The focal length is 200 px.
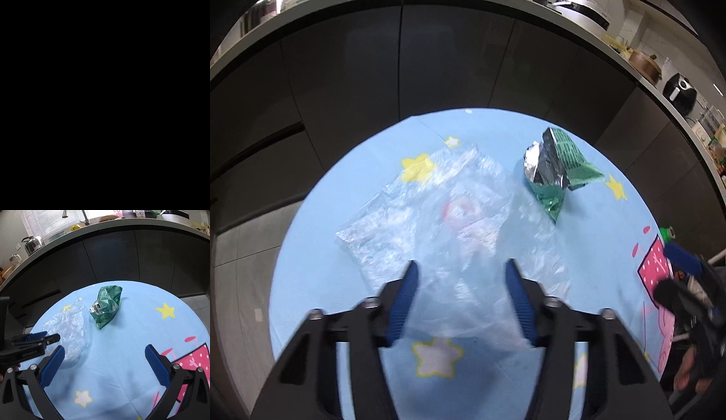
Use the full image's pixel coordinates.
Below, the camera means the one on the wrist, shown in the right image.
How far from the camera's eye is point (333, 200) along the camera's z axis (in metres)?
0.16

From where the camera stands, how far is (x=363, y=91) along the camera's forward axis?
0.45 m

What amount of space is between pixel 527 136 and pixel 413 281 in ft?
0.78

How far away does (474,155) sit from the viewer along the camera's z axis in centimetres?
21.2

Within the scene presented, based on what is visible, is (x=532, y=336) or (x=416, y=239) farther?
(x=416, y=239)

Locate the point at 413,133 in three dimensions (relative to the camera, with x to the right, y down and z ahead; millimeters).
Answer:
(-59, -98, 214)

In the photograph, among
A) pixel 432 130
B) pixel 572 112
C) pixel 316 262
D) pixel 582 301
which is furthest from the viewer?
pixel 572 112

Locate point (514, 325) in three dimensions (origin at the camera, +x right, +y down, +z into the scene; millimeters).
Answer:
(41, 86, 137)

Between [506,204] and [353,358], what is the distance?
17.4 centimetres

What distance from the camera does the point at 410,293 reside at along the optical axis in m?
0.10

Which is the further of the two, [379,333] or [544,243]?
[544,243]

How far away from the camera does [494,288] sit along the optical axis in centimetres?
15.0

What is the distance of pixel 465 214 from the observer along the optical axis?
0.575 feet

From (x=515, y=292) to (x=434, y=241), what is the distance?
8.3 cm

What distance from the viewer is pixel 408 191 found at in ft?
0.58

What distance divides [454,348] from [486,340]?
0.03m

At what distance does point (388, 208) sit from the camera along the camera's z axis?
0.17m
